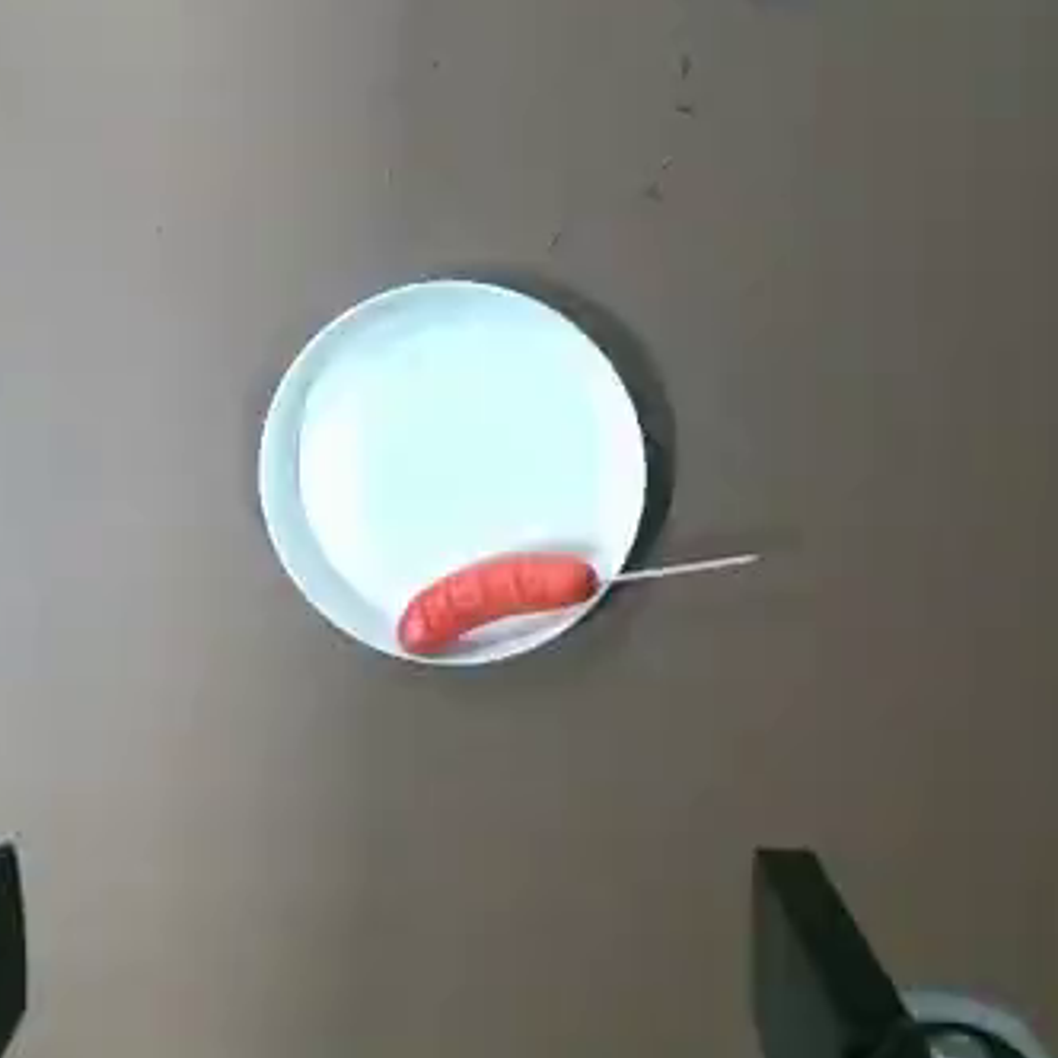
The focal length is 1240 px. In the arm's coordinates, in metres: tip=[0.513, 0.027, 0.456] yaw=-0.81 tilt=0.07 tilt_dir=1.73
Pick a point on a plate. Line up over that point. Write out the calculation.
Plate: at (454, 345)
Going straight down, the gripper lands at: (501, 469)
Offset right in the picture ≈ -0.022 m
Offset up in the picture ≈ 0.061 m
Picture right, in the arm's axes = (cos(yaw), sin(yaw)) = (cos(-0.81), sin(-0.81)) = (0.689, -0.724)
Picture up, in the arm's axes = (-sin(yaw), cos(yaw)) = (0.724, 0.689)
Move = offset right × picture right + offset up × picture up = -0.022 × (0.689, -0.724) + 0.061 × (0.724, 0.689) = (0.029, 0.058) m
Target = tip + move = (0.513, 0.027) + (0.029, 0.058) = (0.542, 0.085) m
Length of the move = √(0.029² + 0.058²) = 0.065 m
Lined up before moving (within 0.02 m)? 0.065 ≥ 0.02, so no
